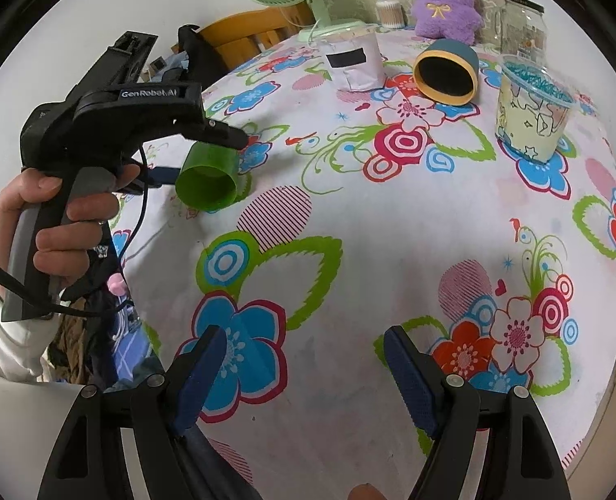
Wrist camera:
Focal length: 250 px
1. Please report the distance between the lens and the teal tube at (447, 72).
Approx. 19.6 cm.
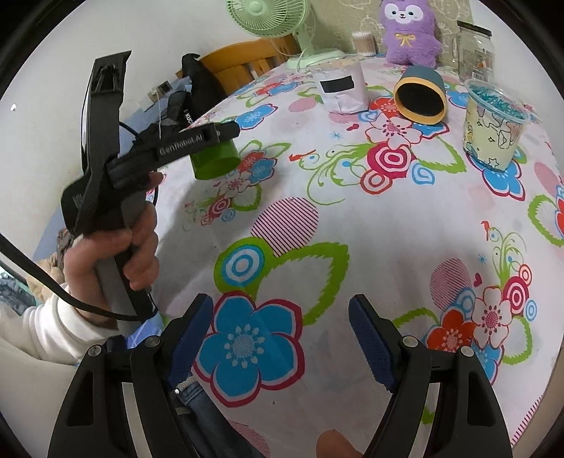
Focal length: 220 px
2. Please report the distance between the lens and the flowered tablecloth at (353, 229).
Approx. 15.9 cm.
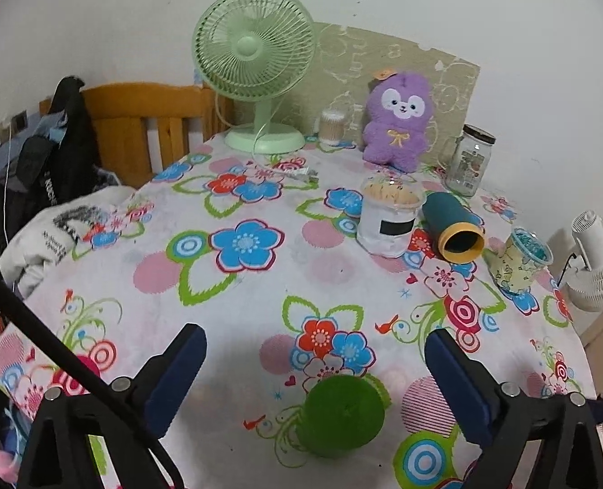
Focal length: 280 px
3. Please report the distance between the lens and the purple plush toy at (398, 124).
Approx. 49.2 cm.
